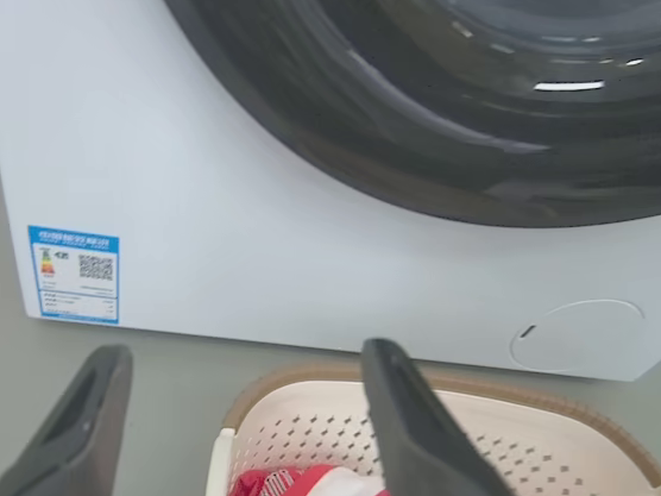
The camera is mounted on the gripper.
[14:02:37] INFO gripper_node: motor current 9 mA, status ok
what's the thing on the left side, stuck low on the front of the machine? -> a blue and white energy label
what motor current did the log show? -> 9 mA
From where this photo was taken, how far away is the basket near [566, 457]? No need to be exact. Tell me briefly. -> About 431 mm from the camera.
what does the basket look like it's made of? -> it looks like it's made of plastic.
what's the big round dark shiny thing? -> it's the door of a front-loading washer or dryer.
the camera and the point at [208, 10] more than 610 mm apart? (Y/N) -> N
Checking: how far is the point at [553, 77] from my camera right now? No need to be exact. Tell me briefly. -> It's roughly 386 mm from the lens.
